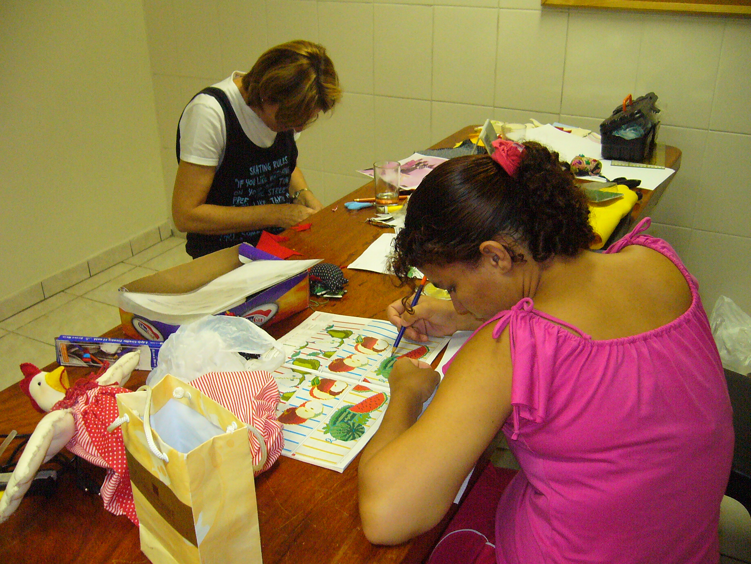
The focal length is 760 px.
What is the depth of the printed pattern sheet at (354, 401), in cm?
124.5
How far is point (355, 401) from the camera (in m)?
1.240
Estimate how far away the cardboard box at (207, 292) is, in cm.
144.2
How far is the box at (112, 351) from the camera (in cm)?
129.1
